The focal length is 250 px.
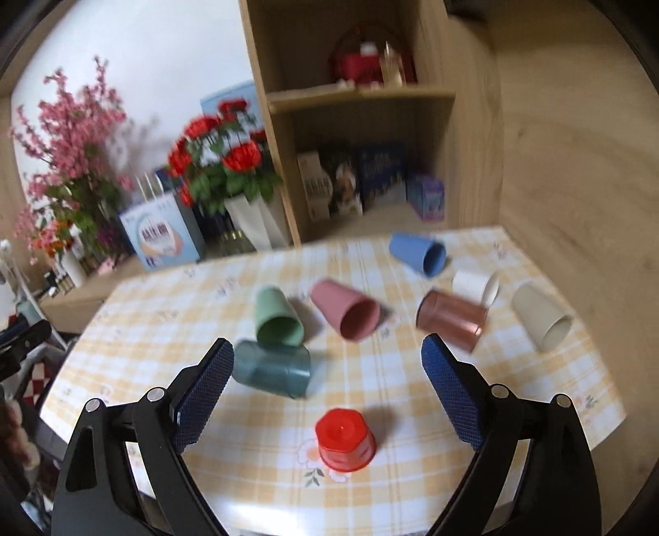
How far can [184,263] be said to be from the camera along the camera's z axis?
774 mm

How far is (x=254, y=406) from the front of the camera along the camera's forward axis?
0.302 meters

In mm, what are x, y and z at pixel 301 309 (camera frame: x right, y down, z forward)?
(-43, 63, 451)

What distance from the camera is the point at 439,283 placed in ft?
1.447

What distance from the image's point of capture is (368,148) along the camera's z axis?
73.7 cm

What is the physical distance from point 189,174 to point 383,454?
1.969ft

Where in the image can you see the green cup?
[277, 318]

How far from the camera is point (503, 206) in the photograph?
52.2 cm

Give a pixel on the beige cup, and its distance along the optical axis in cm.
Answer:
(542, 320), 25.4 cm

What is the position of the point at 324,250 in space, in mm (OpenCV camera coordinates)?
(-3, -56, 606)

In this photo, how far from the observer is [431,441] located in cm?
22.4

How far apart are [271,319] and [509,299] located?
0.413m

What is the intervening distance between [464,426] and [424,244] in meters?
0.400

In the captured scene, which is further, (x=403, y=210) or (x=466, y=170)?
(x=403, y=210)

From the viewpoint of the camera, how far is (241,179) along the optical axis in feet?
1.637

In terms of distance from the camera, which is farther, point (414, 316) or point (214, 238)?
point (214, 238)

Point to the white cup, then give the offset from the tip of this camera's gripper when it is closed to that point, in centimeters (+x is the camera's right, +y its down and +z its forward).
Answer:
(476, 287), offset (23.0, -1.7, 21.4)

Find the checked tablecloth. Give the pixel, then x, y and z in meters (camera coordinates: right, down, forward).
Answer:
(412, 474), at (0.093, 0.213, 0.197)

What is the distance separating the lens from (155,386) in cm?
34.7

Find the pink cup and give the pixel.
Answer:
(345,316)

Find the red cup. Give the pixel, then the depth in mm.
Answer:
[345, 439], 192 mm

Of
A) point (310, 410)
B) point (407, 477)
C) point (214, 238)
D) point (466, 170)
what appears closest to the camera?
point (407, 477)

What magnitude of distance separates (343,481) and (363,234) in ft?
1.935
